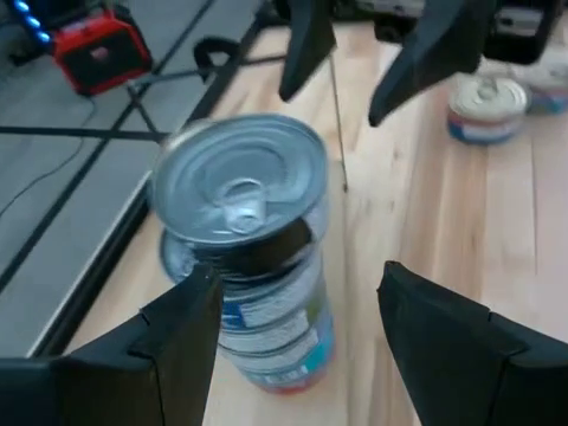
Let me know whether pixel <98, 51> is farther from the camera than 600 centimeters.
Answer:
no
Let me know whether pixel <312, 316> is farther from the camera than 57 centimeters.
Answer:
no
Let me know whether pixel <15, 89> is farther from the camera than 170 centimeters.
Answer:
yes
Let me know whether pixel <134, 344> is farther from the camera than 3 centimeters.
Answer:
yes
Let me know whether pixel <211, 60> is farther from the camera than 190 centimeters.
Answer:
no
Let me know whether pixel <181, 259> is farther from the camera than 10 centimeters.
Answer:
yes
